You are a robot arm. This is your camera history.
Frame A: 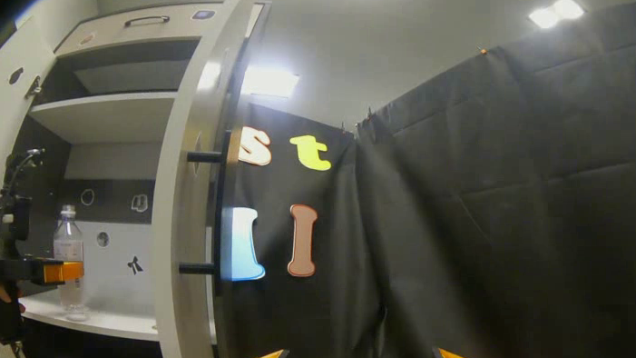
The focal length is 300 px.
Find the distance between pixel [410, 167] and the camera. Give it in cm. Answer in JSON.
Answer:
{"estimate_cm": 114.2}
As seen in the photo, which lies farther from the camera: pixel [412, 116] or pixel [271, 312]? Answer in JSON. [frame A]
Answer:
{"estimate": "pixel [412, 116]"}
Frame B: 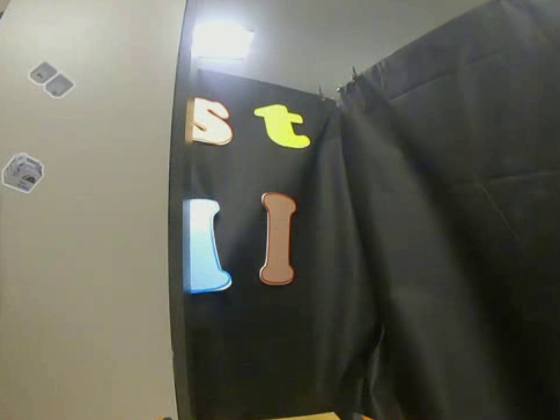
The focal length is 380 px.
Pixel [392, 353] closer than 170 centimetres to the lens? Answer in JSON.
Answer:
{"estimate": true}
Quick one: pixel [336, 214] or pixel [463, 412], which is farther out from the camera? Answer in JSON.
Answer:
{"estimate": "pixel [336, 214]"}
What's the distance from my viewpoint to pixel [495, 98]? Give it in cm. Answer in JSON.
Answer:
{"estimate_cm": 79.4}
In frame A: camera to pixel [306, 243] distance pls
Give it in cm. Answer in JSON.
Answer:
{"estimate_cm": 110.7}
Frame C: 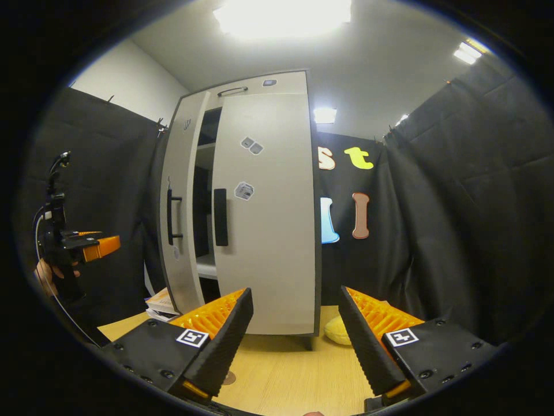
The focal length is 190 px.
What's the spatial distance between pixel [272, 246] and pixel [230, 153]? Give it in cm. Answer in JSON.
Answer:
{"estimate_cm": 27.2}
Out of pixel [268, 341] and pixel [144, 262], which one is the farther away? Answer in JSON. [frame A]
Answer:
{"estimate": "pixel [268, 341]"}
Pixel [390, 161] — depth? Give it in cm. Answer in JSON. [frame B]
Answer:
{"estimate_cm": 120.8}
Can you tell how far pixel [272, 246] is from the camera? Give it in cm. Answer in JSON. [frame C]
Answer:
{"estimate_cm": 40.7}
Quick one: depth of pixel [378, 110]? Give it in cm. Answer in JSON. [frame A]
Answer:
{"estimate_cm": 143.6}
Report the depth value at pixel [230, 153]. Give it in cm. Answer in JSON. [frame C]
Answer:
{"estimate_cm": 42.5}
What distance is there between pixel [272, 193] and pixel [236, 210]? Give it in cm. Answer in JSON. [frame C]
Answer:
{"estimate_cm": 9.2}
